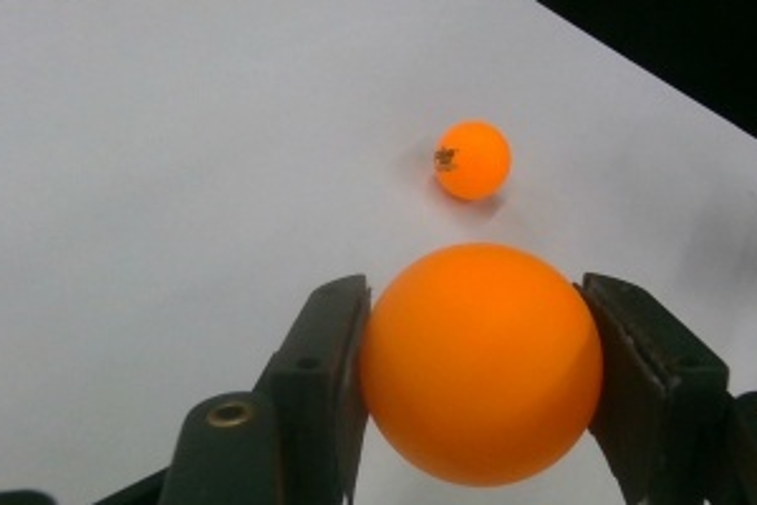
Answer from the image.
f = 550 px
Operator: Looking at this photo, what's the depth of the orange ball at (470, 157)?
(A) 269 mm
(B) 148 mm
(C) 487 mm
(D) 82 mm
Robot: A
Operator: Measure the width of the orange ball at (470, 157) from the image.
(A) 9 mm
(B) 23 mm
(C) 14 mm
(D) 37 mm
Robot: D
